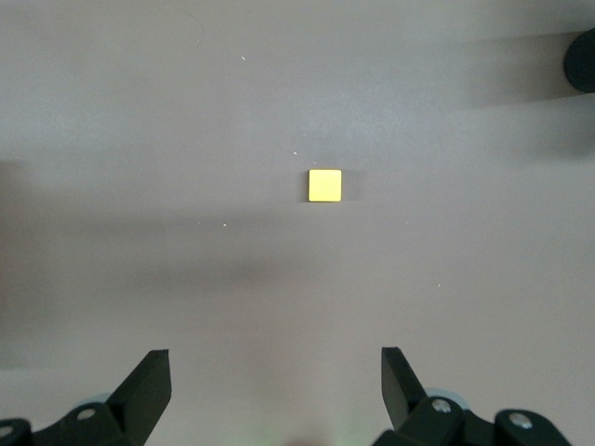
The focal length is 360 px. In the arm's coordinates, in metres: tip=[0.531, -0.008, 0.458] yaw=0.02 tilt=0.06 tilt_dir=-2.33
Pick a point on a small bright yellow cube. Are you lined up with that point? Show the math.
Small bright yellow cube: pixel (325, 180)
Spot straight below the gripper: (302, 216)
Error right in the picture: about 0.039 m
Error up in the picture: about 0.062 m
Picture right, in the arm's axes = (cos(yaw), sin(yaw)) = (cos(0.02), sin(0.02)) = (1.000, 0.020)
Picture up, in the arm's axes = (-sin(yaw), cos(yaw)) = (-0.020, 1.000)
Move = error right * picture right + error up * picture up = 0.039 * (1.000, 0.020) + 0.062 * (-0.020, 1.000) = (0.038, 0.063) m
Goal = tip + move = (0.531, -0.008) + (0.038, 0.063) = (0.569, 0.055) m
Length of the move = sqrt(0.038^2 + 0.063^2) = 0.074 m
Lined up (within 0.02 m)? 0.074 >= 0.02, so no
